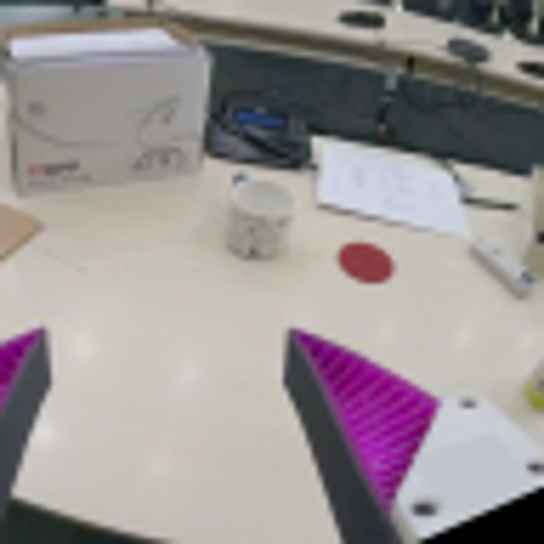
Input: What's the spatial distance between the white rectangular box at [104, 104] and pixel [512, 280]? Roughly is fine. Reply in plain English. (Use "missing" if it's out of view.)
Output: The estimated distance from pixel [512, 280] to the white rectangular box at [104, 104] is 0.71m.
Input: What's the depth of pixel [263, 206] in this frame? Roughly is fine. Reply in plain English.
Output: Relative to the camera, pixel [263, 206] sits at a depth of 0.75m.
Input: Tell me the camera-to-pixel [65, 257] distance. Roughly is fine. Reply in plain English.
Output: The range from the camera to pixel [65, 257] is 0.64m.
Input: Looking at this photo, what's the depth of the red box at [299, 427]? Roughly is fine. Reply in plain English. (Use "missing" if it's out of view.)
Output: missing
